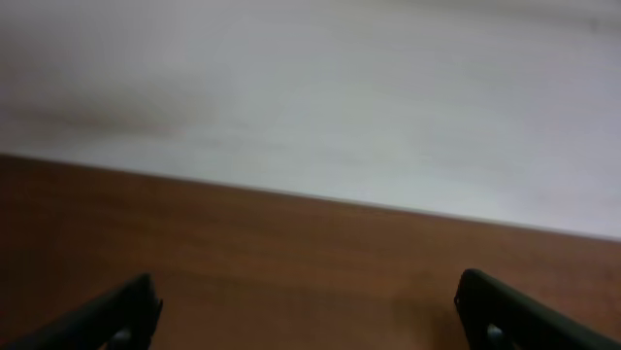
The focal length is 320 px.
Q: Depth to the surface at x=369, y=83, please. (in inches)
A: The depth is 13 in.
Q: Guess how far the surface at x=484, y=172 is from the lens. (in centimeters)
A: Maybe 44 cm.
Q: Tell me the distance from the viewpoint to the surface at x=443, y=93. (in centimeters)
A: That's 32 cm.
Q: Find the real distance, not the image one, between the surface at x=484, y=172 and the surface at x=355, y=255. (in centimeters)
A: Looks like 23 cm.
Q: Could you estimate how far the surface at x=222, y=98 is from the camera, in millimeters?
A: Roughly 366 mm from the viewpoint.
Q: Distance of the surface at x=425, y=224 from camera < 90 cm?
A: yes
